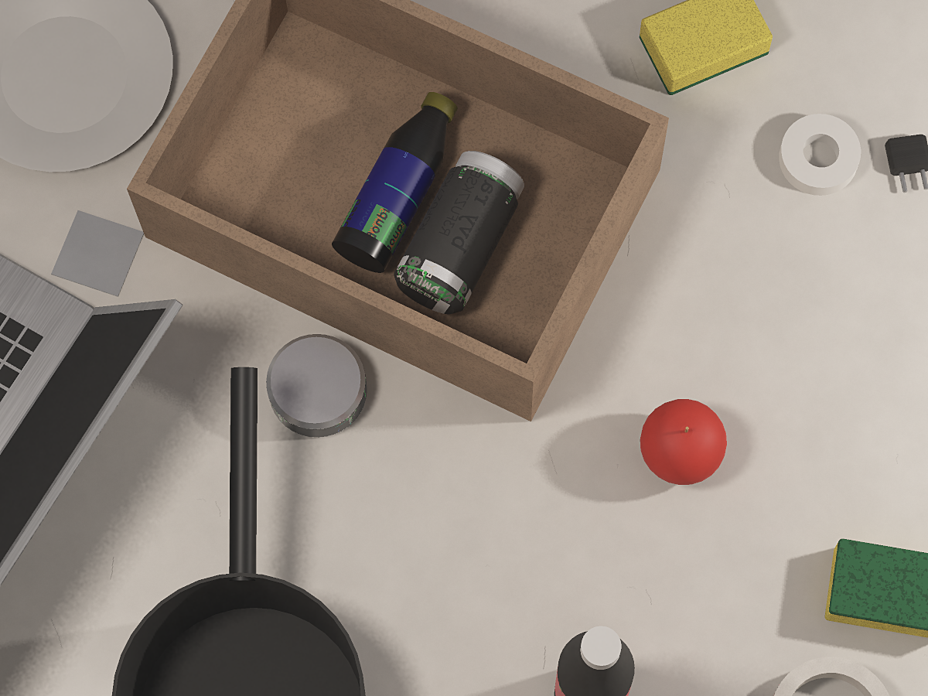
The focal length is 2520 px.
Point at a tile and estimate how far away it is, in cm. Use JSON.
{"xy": [97, 253], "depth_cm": 222.2}
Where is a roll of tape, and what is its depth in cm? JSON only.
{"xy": [828, 135], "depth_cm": 223.0}
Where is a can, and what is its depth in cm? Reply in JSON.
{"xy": [316, 385], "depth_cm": 214.9}
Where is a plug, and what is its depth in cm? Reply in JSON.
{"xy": [908, 157], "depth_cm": 222.5}
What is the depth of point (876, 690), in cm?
207.8
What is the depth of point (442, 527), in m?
2.15
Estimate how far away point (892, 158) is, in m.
2.23
